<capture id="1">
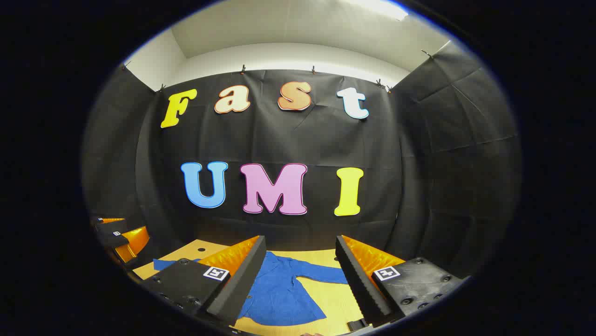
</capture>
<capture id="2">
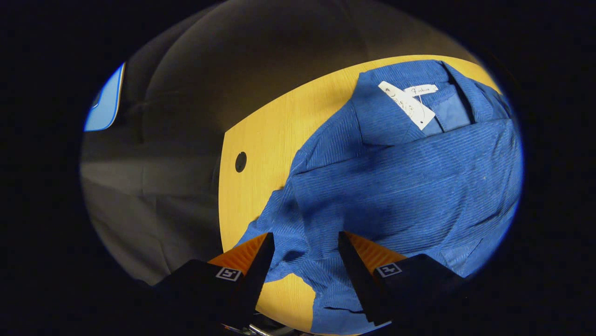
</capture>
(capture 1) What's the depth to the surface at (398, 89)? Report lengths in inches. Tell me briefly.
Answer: 30.8 inches.
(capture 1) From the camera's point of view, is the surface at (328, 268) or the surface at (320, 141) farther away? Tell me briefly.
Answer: the surface at (320, 141)
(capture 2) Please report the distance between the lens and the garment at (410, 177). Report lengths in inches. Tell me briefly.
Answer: Somewhere near 5.1 inches.
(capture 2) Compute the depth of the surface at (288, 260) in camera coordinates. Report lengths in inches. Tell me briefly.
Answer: I'd say 8.5 inches.
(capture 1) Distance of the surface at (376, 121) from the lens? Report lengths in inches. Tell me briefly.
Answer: Approximately 32.3 inches.
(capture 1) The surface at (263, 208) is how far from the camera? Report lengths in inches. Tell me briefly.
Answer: 30.7 inches from the camera.
